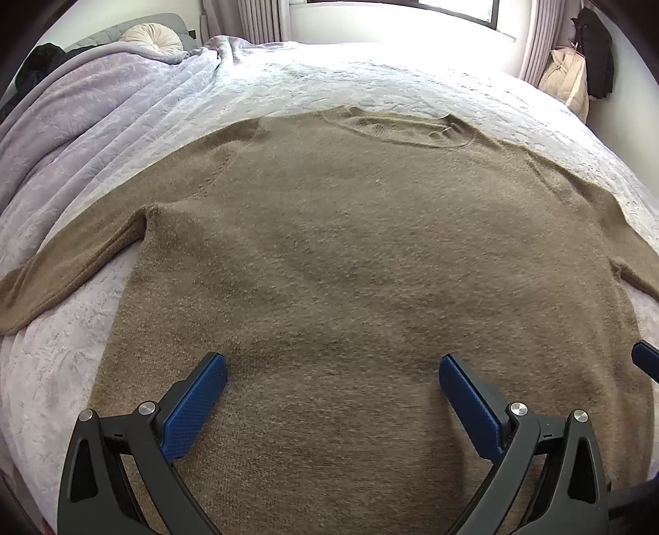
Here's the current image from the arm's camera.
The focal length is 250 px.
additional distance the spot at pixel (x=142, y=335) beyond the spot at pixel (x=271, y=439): 1.0 inches.
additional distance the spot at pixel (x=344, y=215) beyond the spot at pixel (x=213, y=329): 1.6 inches.
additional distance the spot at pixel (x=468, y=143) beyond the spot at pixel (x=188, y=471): 5.8 inches.
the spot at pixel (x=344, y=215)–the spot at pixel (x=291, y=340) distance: 3.5 inches.
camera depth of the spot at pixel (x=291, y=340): 4.6 inches.
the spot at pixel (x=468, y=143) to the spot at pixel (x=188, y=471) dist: 14.3 inches.
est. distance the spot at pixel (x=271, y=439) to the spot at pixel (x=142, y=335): 3.7 inches.
